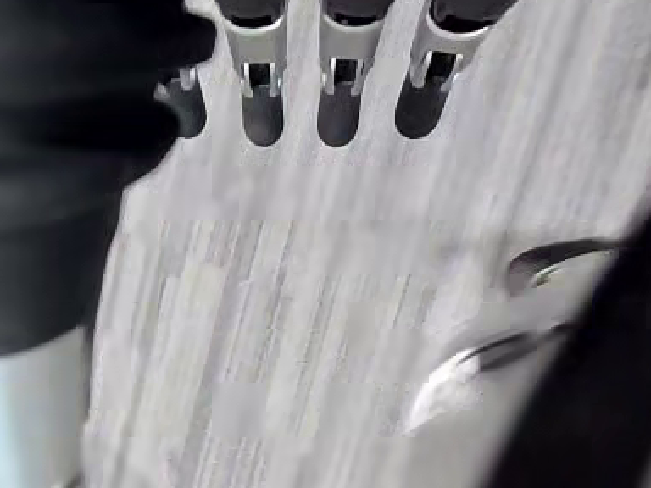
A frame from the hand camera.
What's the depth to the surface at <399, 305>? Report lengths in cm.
65cm

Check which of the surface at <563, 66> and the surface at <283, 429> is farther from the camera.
the surface at <283, 429>

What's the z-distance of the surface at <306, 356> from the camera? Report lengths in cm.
70cm

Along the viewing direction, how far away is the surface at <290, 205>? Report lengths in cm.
67cm

